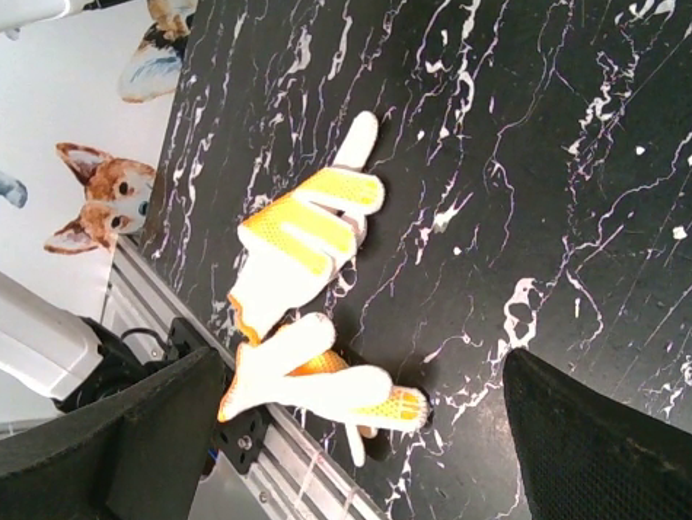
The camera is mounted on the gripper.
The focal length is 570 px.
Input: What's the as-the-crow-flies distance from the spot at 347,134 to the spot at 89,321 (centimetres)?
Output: Approx. 27.6 cm.
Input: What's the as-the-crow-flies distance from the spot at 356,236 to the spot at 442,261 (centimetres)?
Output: Approx. 7.8 cm.
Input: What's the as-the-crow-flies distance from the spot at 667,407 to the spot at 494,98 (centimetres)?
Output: Approx. 20.9 cm.
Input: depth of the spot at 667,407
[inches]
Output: Approx. 10.7 in.
